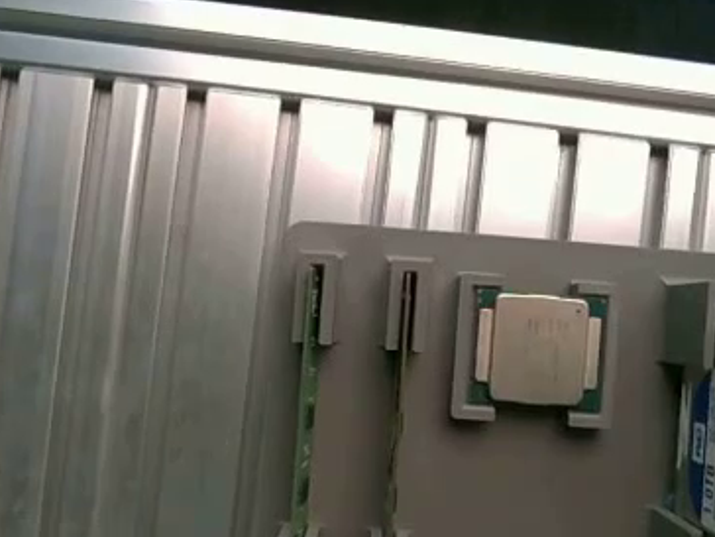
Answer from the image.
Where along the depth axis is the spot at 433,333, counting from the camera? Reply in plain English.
About 31.6 cm.

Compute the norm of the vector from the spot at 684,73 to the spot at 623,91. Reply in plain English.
Best guess: 2.7 cm.

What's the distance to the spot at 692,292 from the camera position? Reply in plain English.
Approximately 29.3 cm.

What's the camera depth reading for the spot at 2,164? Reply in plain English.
It's about 32.9 cm away.

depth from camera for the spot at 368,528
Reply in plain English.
It's about 31.2 cm away.

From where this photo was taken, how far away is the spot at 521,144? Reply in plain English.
33.1 cm.

